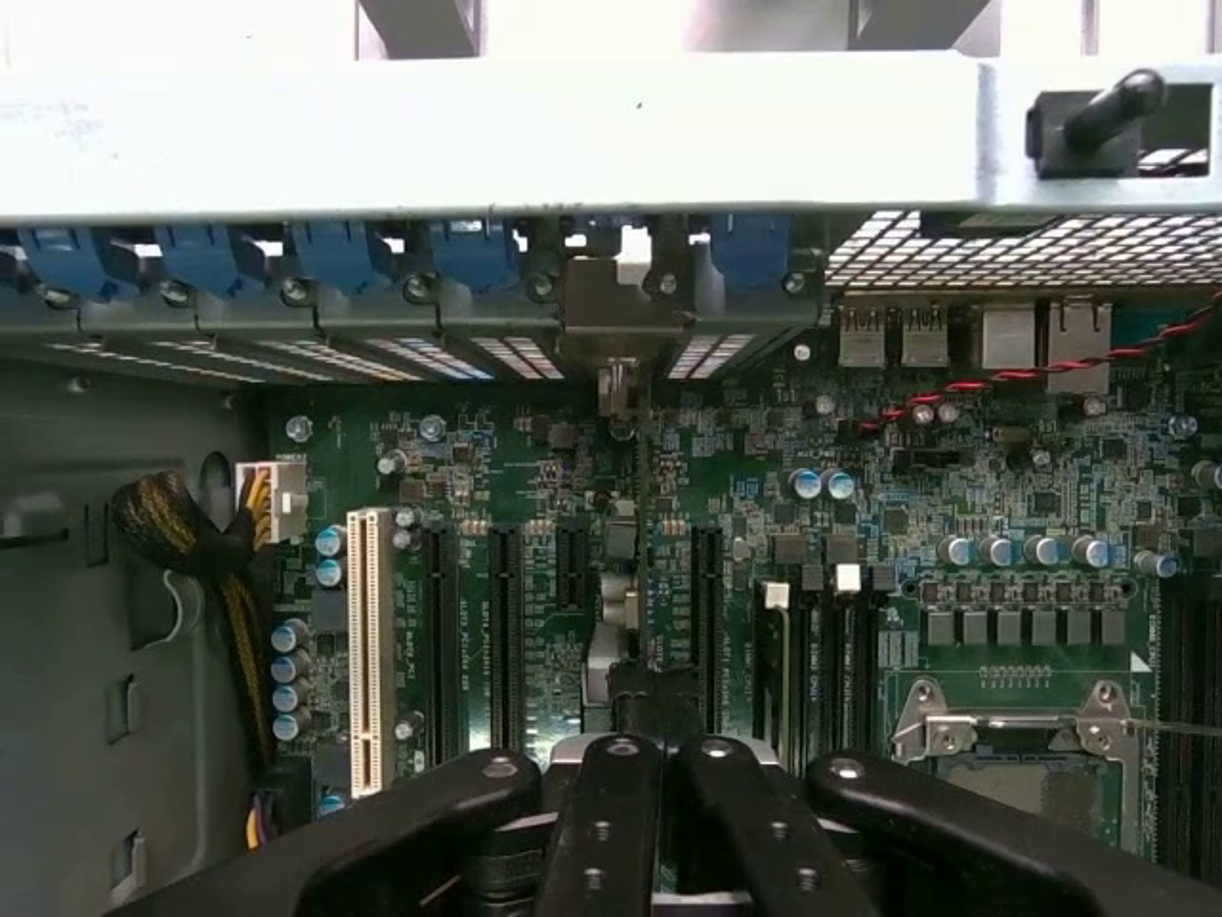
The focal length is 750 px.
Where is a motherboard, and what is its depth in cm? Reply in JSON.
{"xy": [957, 587], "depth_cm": 22.9}
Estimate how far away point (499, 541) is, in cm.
22.6
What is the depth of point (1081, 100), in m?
0.080
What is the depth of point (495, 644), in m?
0.233
